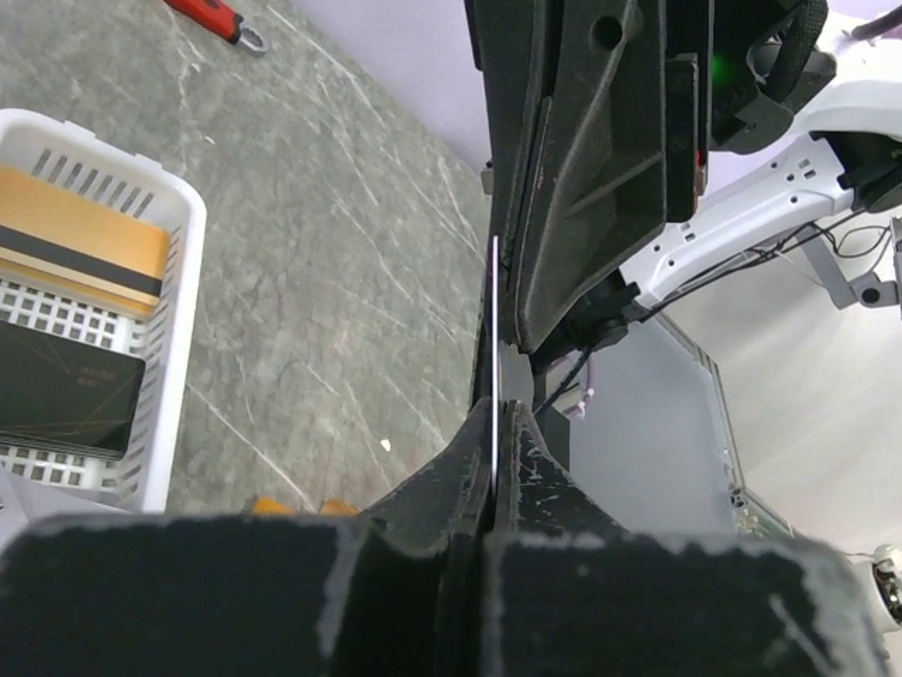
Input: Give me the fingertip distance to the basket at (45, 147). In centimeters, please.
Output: 32.8
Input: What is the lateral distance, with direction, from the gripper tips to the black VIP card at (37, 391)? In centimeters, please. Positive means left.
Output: 22.6
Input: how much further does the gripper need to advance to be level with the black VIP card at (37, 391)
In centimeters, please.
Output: 7.7
